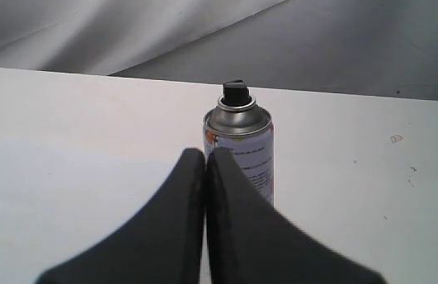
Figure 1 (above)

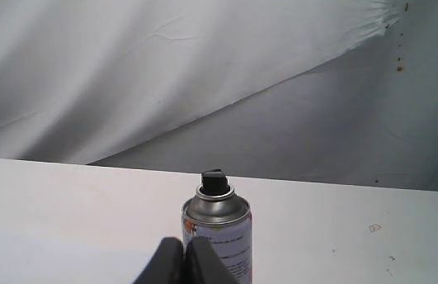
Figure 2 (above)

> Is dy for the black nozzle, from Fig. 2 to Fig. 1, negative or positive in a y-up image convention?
Positive.
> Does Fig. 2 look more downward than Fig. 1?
No.
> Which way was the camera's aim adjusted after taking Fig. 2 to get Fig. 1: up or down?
Down.
